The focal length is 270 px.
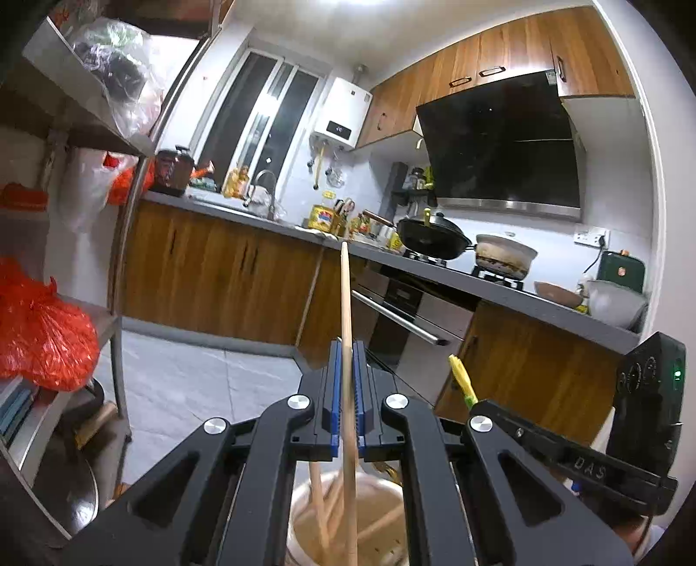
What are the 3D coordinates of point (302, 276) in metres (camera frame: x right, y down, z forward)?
(-0.245, -0.053, 1.541)

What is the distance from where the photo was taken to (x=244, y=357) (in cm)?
145.4

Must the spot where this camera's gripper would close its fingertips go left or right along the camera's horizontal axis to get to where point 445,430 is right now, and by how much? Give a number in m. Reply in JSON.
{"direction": "right", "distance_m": 0.033}

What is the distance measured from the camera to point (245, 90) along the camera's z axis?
1.640 metres

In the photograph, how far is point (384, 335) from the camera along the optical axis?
93.1 cm

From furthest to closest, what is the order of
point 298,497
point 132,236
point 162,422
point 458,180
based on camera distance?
point 458,180 > point 132,236 > point 162,422 > point 298,497

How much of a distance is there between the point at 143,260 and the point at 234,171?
98.3 cm

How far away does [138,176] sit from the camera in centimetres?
45.0

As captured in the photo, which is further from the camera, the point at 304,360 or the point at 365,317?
the point at 304,360

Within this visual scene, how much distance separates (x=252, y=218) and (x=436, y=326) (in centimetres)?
106.0

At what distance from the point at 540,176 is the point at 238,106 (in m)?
2.102

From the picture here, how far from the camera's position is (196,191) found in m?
1.599

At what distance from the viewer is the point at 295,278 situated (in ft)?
5.008

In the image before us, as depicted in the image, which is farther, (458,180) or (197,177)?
(197,177)

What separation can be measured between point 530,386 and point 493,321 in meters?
0.186

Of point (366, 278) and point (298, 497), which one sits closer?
point (298, 497)

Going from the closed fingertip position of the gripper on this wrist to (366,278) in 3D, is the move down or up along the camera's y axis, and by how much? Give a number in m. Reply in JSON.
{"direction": "up", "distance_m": 0.063}

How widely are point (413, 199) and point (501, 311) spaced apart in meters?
1.352

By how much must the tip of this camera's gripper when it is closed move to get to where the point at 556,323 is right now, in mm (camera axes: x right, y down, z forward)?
(424, 41, 280)

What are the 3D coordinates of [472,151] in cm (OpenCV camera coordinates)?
(64.0, -67.6, 111.8)

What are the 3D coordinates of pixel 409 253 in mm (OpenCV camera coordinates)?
(318, -158, 1282)

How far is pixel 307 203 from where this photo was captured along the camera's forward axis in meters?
1.978

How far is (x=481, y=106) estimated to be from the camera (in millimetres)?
931

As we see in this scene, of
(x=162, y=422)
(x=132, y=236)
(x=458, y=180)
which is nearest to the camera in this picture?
(x=162, y=422)

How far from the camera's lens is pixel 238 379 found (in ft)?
4.010

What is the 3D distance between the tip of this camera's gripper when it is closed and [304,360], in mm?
1442

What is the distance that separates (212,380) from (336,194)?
5.223ft
